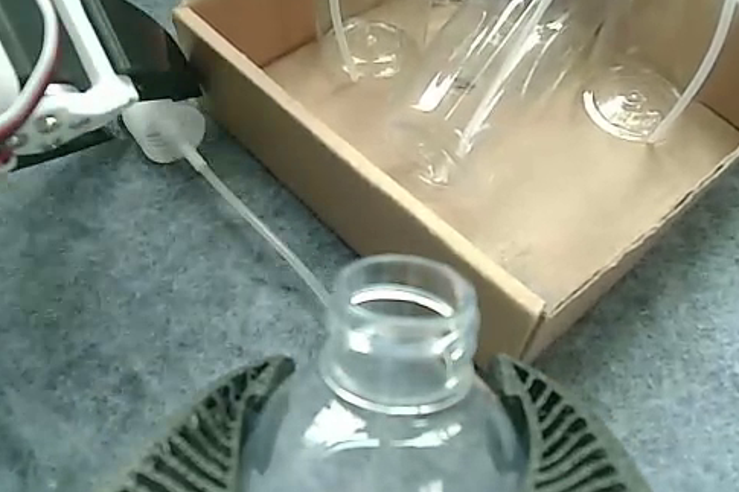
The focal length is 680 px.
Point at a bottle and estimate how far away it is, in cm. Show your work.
Pixel: (383, 456)
Edges: (252, 431), (514, 431)
Apparent span = 514 − 252 = 262 px
True span ≈ 4.0 cm
Distance = focal length × true span ÷ apparent span = 680 × 4.0 ÷ 262 = 10.4 cm
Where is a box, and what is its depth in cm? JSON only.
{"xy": [541, 249], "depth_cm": 22.2}
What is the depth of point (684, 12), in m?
0.234
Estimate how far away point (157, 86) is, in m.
0.202
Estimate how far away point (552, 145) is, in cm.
24.7
